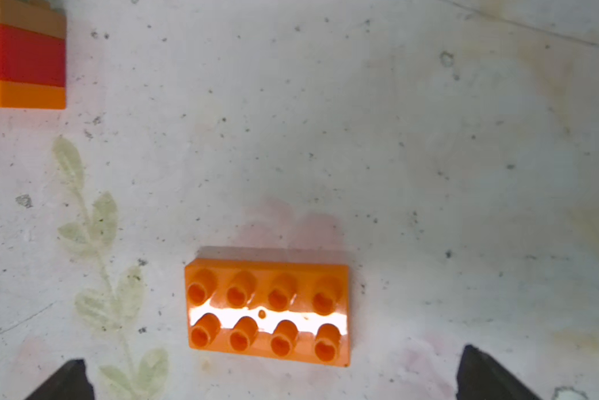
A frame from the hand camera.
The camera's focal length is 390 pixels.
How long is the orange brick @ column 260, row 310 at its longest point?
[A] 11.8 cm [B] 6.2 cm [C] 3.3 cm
[B] 6.2 cm
